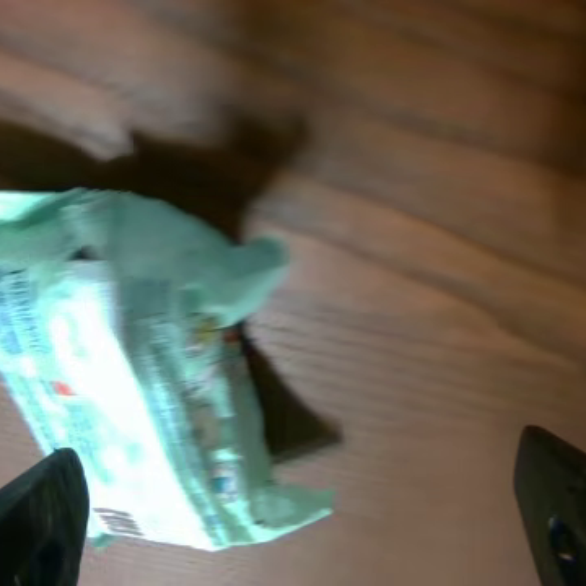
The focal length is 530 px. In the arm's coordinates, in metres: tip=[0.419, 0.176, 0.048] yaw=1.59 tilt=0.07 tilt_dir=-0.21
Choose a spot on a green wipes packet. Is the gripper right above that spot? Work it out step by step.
Green wipes packet: pixel (106, 287)
Where the gripper would land: (289, 317)
Offset right in the image ≈ -0.036 m
Offset up in the image ≈ 0.026 m
Image right, in the arm's axes = (cos(yaw), sin(yaw)) = (cos(1.59), sin(1.59)) = (-0.019, 1.000)
Image up, in the arm's axes = (-sin(yaw), cos(yaw)) = (-1.000, -0.019)
Move = offset right × image right + offset up × image up = -0.036 × (-0.019, 1.000) + 0.026 × (-1.000, -0.019) = (-0.025, -0.036) m
New position = tip + move = (0.419, 0.176) + (-0.025, -0.036) = (0.394, 0.140) m
Distance to move = √((-0.025)² + (-0.036)²) = 0.044 m
Lined up (within 0.02 m)? 0.044 ≥ 0.02, so no
